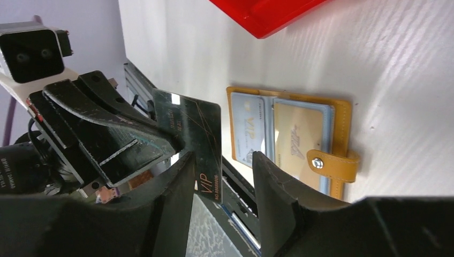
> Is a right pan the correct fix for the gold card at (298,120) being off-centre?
yes
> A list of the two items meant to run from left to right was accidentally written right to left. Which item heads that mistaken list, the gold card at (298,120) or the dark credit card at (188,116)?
the gold card
